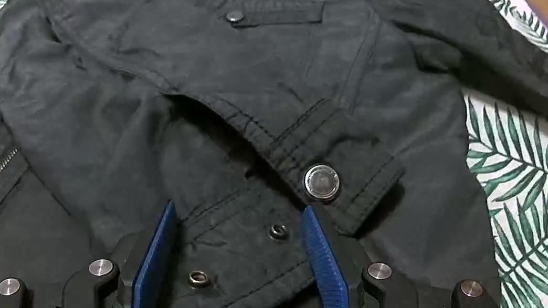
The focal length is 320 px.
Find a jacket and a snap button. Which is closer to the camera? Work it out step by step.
Jacket: pixel (225, 48), depth ≈ 17.6 cm
Snap button: pixel (321, 182), depth ≈ 12.6 cm
Compare the depths: 12.6 < 17.6
Answer: snap button
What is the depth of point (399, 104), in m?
0.170
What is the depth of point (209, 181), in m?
0.134
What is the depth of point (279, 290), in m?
0.099
